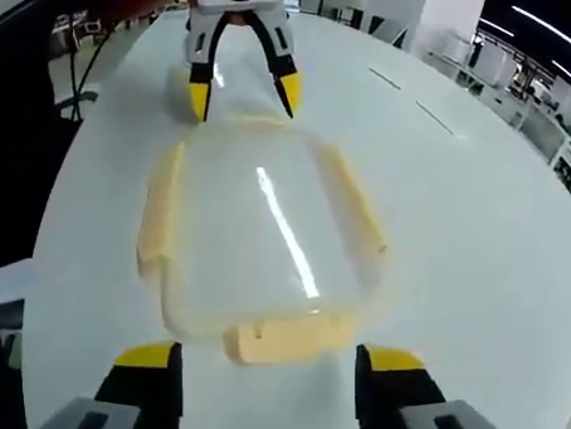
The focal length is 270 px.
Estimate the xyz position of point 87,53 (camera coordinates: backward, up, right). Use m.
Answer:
(-2.901, 2.821, -3.239)

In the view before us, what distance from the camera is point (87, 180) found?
7.61 inches

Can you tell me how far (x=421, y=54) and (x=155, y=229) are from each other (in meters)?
3.408

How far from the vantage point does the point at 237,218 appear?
0.191 meters

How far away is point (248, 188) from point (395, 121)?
279 millimetres

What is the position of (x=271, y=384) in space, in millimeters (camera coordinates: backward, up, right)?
(-120, -90, -7)

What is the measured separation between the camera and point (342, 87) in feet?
1.381

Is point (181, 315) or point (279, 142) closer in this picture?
point (181, 315)

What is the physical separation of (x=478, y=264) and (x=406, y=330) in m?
0.120

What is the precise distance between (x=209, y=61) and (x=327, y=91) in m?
0.219

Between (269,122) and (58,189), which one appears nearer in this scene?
(58,189)

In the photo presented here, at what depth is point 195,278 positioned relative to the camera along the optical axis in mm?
154

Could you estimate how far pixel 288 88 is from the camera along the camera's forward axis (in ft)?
0.854

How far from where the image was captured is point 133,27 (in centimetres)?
391.9

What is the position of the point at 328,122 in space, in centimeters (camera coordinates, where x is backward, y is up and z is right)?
(-31.5, 11.5, 5.5)

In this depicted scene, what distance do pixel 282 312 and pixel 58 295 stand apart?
0.152 m

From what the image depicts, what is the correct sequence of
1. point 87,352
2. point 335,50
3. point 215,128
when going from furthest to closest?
point 335,50
point 215,128
point 87,352

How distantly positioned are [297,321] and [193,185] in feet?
0.441

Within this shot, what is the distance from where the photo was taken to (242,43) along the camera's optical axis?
0.567m

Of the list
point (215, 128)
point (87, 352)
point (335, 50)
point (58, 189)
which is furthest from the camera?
point (335, 50)

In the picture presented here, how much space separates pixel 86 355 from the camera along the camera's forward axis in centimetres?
10.5

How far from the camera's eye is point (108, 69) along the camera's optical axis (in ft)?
7.071
